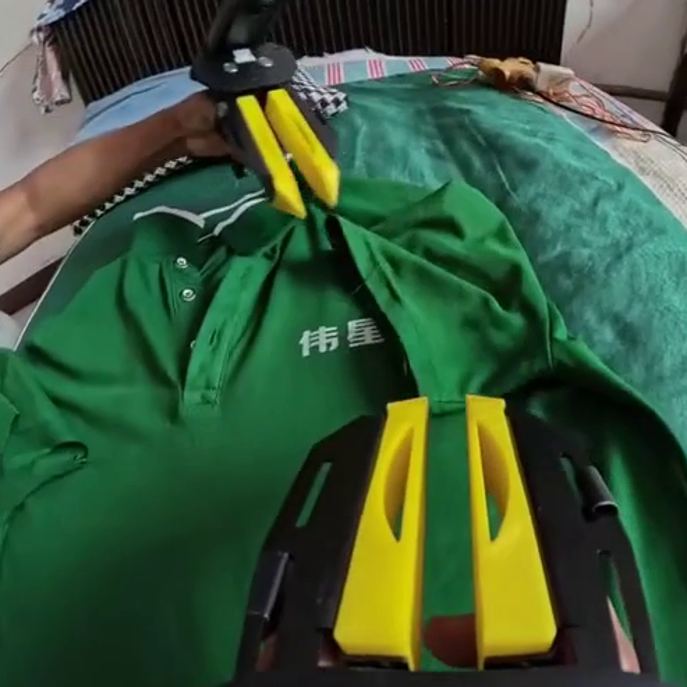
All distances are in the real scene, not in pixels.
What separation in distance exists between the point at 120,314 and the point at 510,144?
1.661 feet

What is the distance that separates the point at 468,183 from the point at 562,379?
31.3cm

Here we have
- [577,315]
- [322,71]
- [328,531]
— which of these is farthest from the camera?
[322,71]

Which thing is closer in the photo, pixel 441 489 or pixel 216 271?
pixel 441 489

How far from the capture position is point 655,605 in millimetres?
132

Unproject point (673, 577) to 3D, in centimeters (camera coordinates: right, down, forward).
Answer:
(17.9, 12.9, 13.7)

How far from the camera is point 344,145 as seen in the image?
588 millimetres

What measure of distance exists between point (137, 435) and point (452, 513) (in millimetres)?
261

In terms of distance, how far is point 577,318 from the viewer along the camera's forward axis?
272 millimetres

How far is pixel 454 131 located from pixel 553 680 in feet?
2.15

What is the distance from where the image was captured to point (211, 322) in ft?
1.09

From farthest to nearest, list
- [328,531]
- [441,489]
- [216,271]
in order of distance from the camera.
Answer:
[216,271]
[441,489]
[328,531]

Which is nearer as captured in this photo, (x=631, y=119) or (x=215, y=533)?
(x=215, y=533)

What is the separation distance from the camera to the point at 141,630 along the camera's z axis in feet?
0.69

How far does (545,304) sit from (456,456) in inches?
5.71

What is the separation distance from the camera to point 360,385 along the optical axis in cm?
28.3

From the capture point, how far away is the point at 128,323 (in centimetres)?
37.6

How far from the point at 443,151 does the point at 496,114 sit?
0.451ft

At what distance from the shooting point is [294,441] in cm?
26.9

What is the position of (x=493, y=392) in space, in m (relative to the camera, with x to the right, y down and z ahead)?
(0.099, 0.031, 0.244)

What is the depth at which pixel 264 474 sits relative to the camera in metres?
0.26

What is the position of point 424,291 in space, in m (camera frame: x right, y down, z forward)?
(0.065, -0.043, 0.319)
